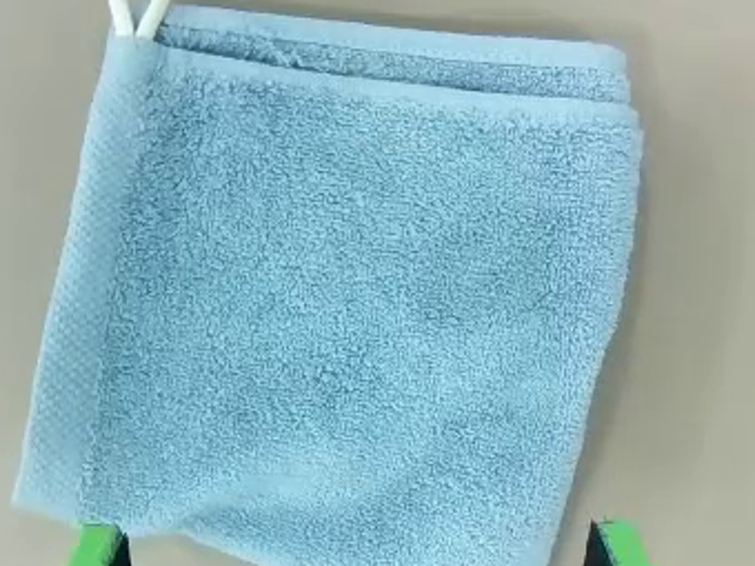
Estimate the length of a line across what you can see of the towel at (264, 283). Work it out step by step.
Actual span: about 16.5 cm
Opposite edges: (65, 241), (602, 354)
Span in pixels = sqrt((602 - 65)^2 + (354 - 241)^2) = 549 px
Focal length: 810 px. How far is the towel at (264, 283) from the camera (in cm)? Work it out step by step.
Distance = focal length * actual span / span in pixels = 810 * 16.5 / 549 = 24.3 cm
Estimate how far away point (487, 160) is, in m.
0.223
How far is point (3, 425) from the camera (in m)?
0.302
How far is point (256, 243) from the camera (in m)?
0.248
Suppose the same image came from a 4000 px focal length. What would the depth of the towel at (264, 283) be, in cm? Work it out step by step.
Distance = focal length * actual span / span in pixels = 4000 * 16.5 / 549 = 120.2 cm
